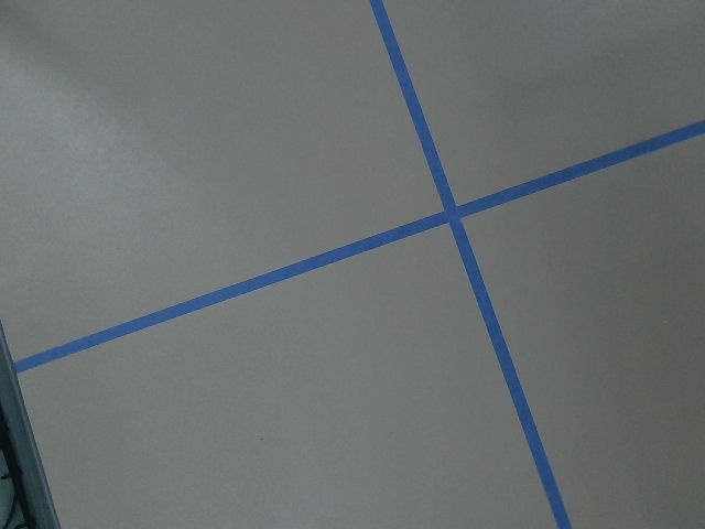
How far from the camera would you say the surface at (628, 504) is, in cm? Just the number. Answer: 39.4
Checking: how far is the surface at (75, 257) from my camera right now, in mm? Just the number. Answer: 445
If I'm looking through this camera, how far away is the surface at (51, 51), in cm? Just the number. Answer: 45.5
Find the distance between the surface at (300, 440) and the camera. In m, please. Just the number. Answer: 0.420
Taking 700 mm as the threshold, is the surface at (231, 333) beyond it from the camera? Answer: no
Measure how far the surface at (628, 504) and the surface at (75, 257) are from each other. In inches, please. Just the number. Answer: 19.5
